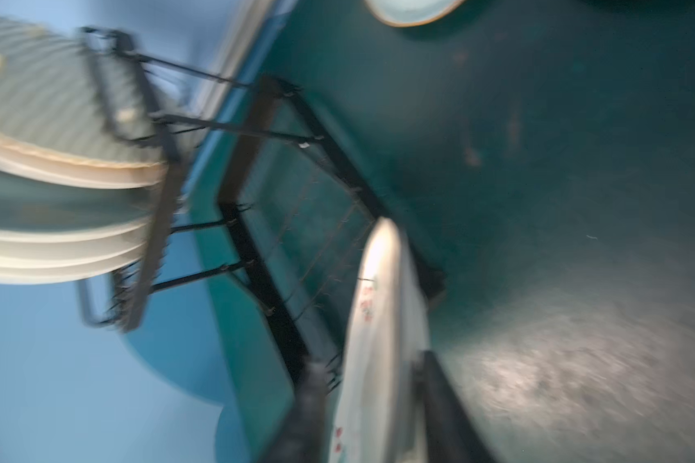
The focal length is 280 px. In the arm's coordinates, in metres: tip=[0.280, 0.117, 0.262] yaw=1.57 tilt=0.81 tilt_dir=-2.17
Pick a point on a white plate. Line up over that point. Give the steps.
White plate: pixel (403, 6)
Where the gripper would land: (520, 255)
Offset right in the picture ≈ -0.125 m
Offset up in the picture ≈ 0.270 m
Picture right, in the arm's axes = (cos(yaw), sin(yaw)) = (cos(1.57), sin(1.57)) = (0.001, 1.000)
Picture up, in the arm's axes = (-sin(yaw), cos(yaw)) = (-1.000, 0.001)
Move = offset right × picture right + offset up × picture up = -0.125 × (0.001, 1.000) + 0.270 × (-1.000, 0.001) = (-0.270, -0.125) m
New position = tip + move = (0.280, 0.117) + (-0.270, -0.125) = (0.010, -0.008) m
Distance to move = √((-0.270)² + (-0.125)²) = 0.298 m
Lined up to begin with (within 0.02 m)? 0.298 ≥ 0.02, so no
